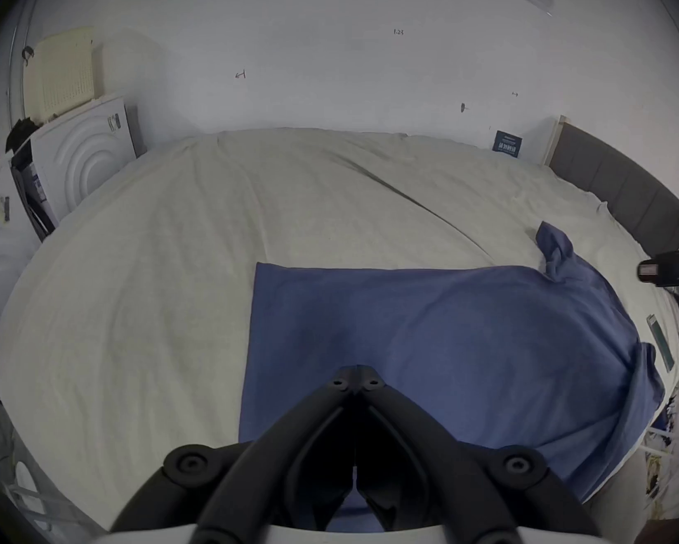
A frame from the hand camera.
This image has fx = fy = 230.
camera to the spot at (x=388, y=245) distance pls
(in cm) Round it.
Its depth is about 32 centimetres.
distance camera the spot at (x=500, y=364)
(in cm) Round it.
I'd say 19 centimetres.
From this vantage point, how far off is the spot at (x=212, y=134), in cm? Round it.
Looks like 87 centimetres.
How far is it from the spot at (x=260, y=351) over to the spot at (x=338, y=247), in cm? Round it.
Around 17 centimetres.
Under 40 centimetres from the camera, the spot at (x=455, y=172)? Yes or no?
No.
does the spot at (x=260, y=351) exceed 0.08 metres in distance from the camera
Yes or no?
Yes.
